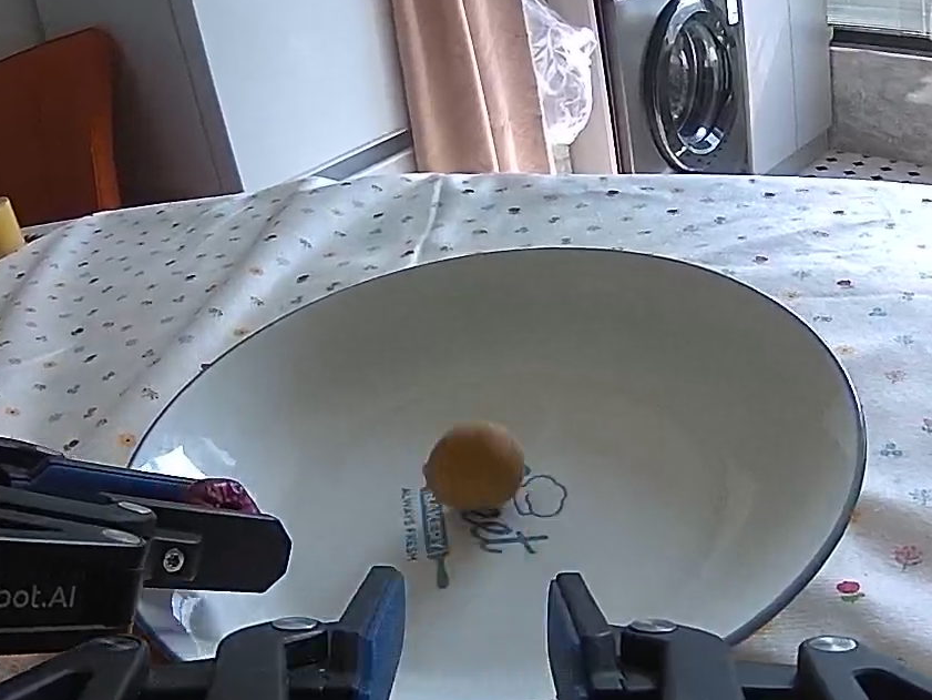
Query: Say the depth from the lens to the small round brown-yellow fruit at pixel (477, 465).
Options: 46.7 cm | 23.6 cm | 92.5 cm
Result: 23.6 cm
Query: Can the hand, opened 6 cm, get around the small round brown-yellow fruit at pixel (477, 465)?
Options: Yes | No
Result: Yes
